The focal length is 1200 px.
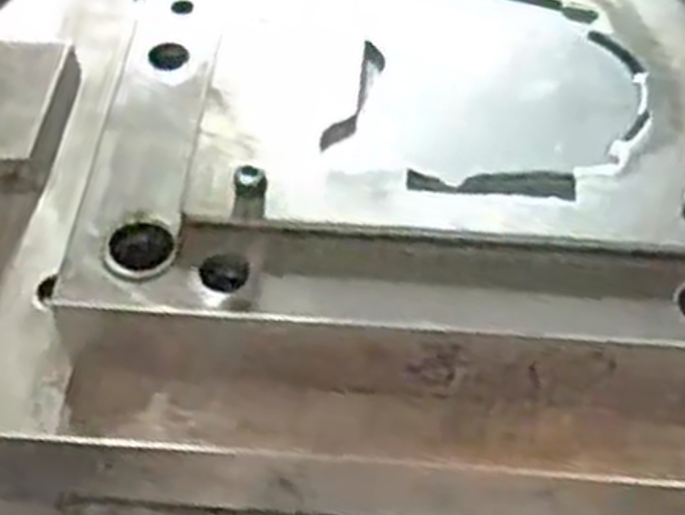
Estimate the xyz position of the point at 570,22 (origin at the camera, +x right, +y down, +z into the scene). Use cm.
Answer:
(10.5, -10.8, 54.7)

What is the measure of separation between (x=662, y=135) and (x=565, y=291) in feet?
0.287

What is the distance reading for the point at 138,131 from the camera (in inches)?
20.14

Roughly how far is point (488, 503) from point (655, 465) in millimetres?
68

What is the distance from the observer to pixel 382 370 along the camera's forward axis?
47.7cm

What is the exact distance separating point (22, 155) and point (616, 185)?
26.7 centimetres

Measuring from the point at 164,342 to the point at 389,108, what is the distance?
5.41 inches

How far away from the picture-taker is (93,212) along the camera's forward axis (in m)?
0.488

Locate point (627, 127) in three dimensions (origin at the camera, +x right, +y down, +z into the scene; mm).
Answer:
(121, -55, 506)

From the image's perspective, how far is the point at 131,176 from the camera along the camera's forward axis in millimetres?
497

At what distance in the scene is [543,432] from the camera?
473 mm

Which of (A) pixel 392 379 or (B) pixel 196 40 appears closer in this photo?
(A) pixel 392 379

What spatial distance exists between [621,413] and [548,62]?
0.530ft

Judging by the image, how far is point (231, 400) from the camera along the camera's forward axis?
0.489 meters

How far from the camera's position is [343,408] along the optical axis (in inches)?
19.13

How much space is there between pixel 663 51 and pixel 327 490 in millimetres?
244

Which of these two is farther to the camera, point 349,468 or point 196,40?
point 196,40

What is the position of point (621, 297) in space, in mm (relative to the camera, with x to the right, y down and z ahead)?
(108, 15, 464)

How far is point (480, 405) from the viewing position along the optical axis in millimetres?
475

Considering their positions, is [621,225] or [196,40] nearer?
[621,225]

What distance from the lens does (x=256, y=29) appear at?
0.546 metres
